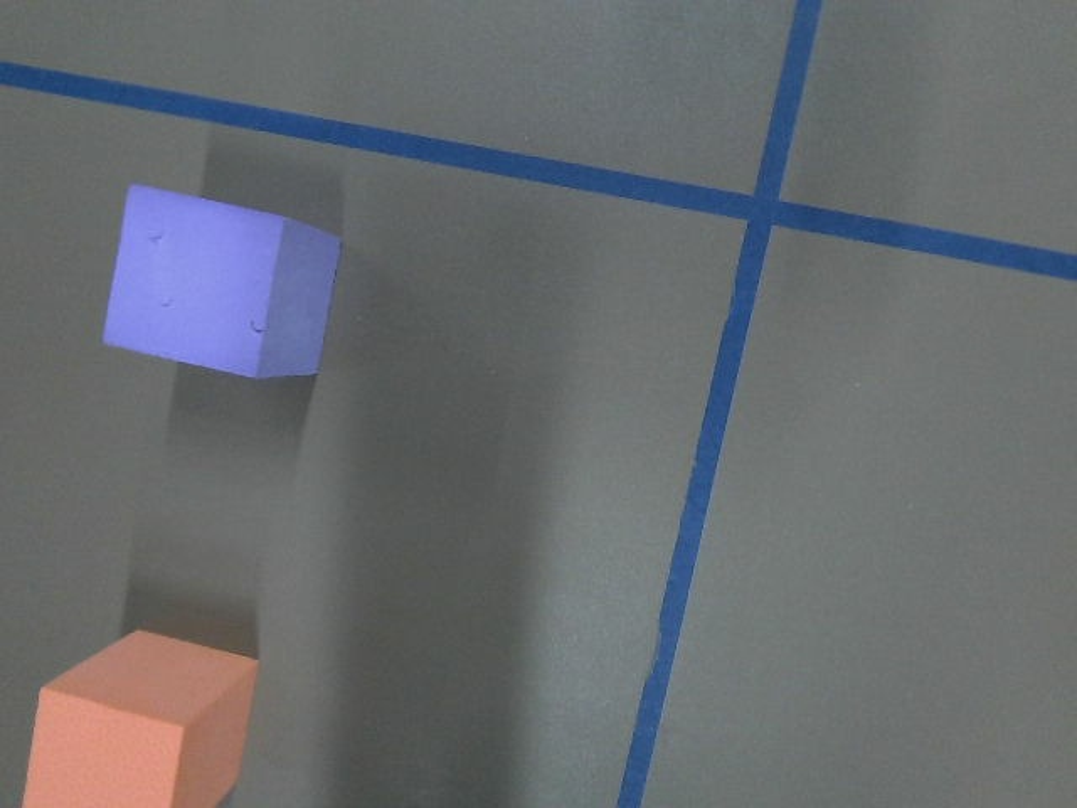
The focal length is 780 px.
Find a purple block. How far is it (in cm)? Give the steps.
Position in the image: (222, 287)
Endpoints: (116, 265), (329, 308)
Span in pixels = sqrt((329 - 116)^2 + (308 - 265)^2) = 217 px
True span: about 8.2 cm
Depth = focal length * true span / span in pixels = 780 * 8.2 / 217 = 29.5 cm
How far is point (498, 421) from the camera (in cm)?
33.9
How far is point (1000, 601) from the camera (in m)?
0.324
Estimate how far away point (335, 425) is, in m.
0.346
